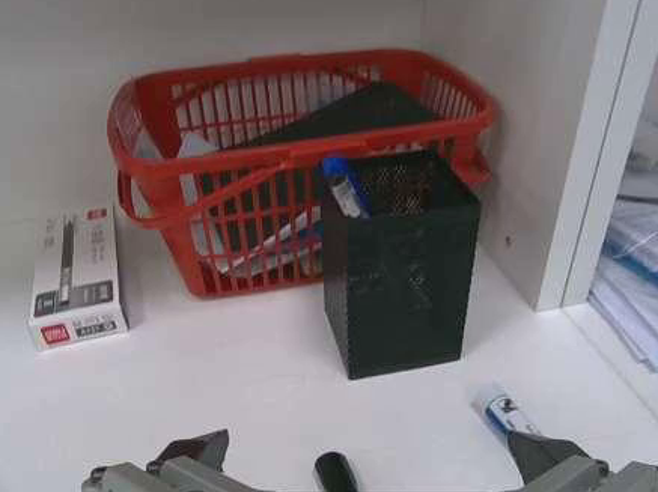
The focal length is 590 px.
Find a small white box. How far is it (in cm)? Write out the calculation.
Location: (79, 280)
Edge pixels: (34, 282), (117, 271)
Size in the image = sqrt((117 - 34)^2 + (282 - 271)^2) = 84 px
Real size: about 5.6 cm
Distance from the camera = focal length * real size / size in the image = 590 * 5.6 / 84 = 39.3 cm
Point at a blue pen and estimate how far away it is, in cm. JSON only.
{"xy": [512, 416], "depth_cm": 30.3}
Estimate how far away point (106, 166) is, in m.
0.490
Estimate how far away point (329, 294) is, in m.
0.362
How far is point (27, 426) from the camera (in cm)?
32.5
